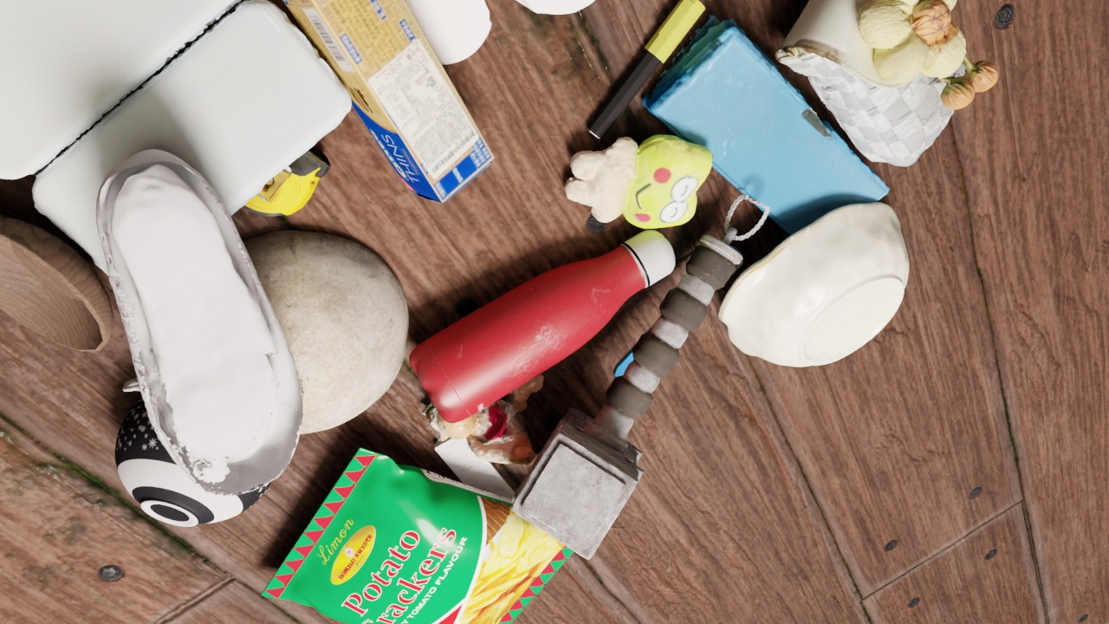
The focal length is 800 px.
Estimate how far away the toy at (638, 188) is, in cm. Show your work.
Edges: (566, 182), (704, 181)
Real span ≈ 11.1 cm
Span in the image = √((704 - 566)² + (182 - 181)²) = 138 px
Distance from the camera = focal length · real span / span in the image = 800 · 11.1 / 138 = 64.3 cm
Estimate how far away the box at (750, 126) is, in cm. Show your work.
Edges: (709, 20), (879, 201)
Real span ≈ 20.9 cm
Span in the image = √((879 - 709)² + (201 - 20)²) = 248 px
Distance from the camera = focal length · real span / span in the image = 800 · 20.9 / 248 = 67.4 cm
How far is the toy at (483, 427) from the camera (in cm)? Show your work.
Edges: (421, 413), (543, 381)
Real span ≈ 11.3 cm
Span in the image = √((543 - 421)² + (413 - 381)²) = 126 px
Distance from the camera = focal length · real span / span in the image = 800 · 11.3 / 126 = 71.7 cm
